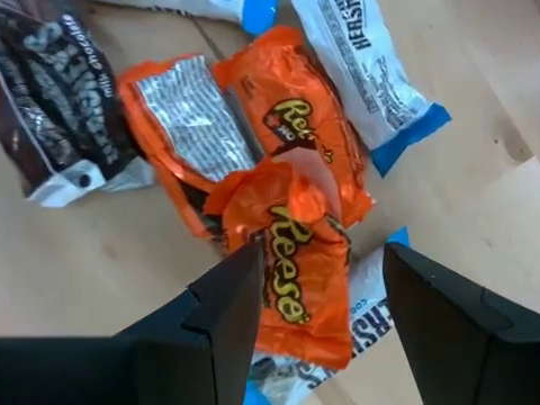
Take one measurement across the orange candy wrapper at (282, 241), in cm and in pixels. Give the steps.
Real size ≈ 7.3 cm
Endpoints: (255, 168), (330, 367)
Size in pixels = √((330 - 255)² + (367 - 168)²) = 213 px
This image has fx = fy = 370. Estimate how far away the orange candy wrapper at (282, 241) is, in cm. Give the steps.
Distance from the camera = focal length · real size / size in pixels = 370 · 7.3 / 213 = 12.7 cm
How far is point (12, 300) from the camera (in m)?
0.144
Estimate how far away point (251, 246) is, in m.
0.100
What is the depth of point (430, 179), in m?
0.152
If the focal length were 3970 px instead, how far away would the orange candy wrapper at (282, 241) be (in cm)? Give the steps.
Distance from the camera = focal length · real size / size in pixels = 3970 · 7.3 / 213 = 136.1 cm
